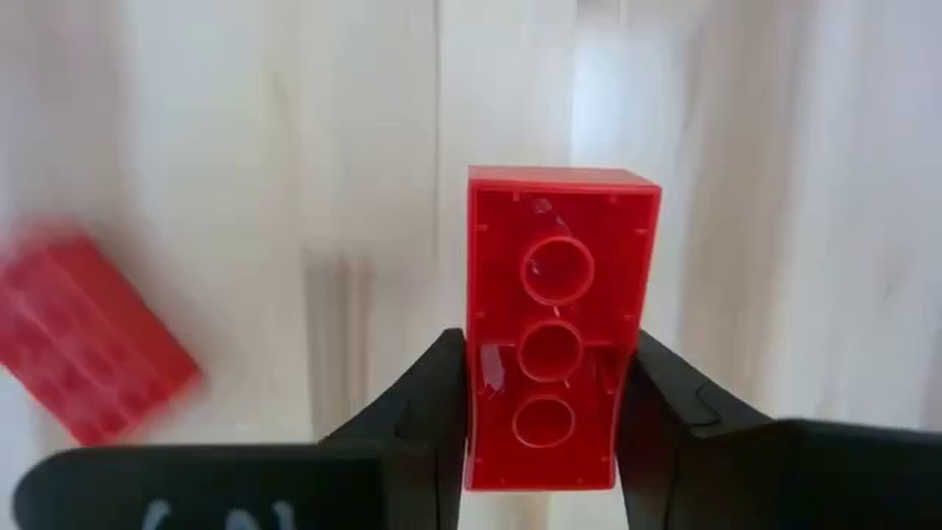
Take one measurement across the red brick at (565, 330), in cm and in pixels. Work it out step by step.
Actual size ≈ 3.0 cm
Edge pixels: (466, 328), (637, 332)
Apparent size = √((637 − 466)² + (332 − 328)²) = 171 px
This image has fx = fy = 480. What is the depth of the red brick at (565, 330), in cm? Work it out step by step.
Distance = focal length × actual size / apparent size = 480 × 3.0 / 171 = 8.4 cm
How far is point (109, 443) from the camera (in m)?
0.143
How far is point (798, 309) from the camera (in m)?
0.177
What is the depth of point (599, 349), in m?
0.087
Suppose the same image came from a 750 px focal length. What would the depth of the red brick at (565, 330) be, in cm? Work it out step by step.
Distance = focal length × actual size / apparent size = 750 × 3.0 / 171 = 13.2 cm
